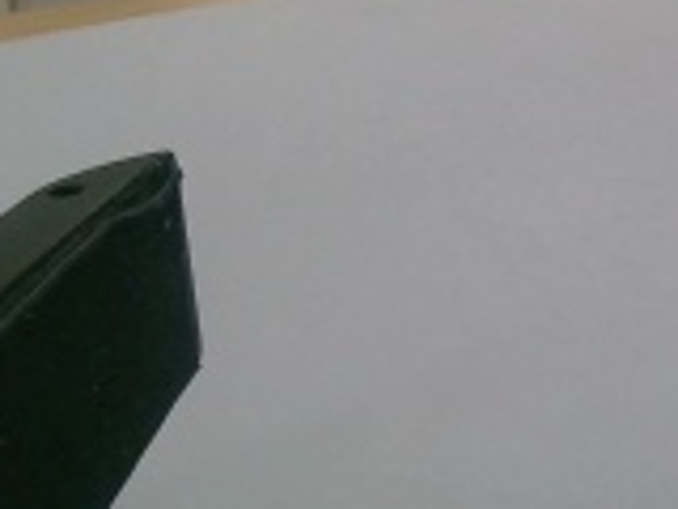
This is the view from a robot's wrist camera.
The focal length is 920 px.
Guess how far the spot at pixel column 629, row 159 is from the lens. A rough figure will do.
0.27 m
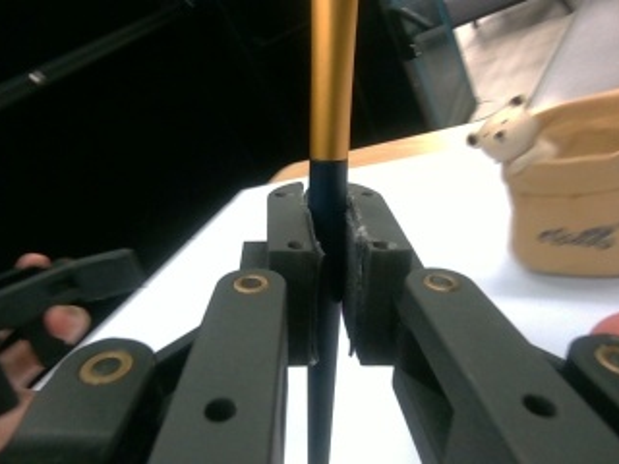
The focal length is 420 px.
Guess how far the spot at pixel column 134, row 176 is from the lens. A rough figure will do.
1.21 m
